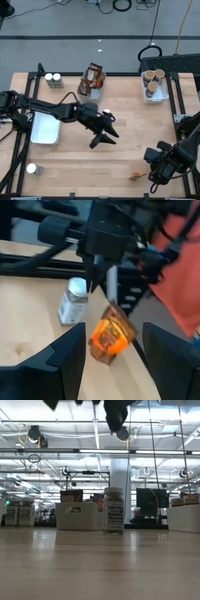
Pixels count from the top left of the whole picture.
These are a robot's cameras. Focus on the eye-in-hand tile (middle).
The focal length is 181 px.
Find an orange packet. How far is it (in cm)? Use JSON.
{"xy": [109, 334], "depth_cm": 34.4}
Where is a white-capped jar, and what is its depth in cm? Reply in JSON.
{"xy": [73, 300], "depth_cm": 35.7}
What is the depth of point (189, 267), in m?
1.898
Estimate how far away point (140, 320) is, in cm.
184.4
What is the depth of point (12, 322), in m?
0.365
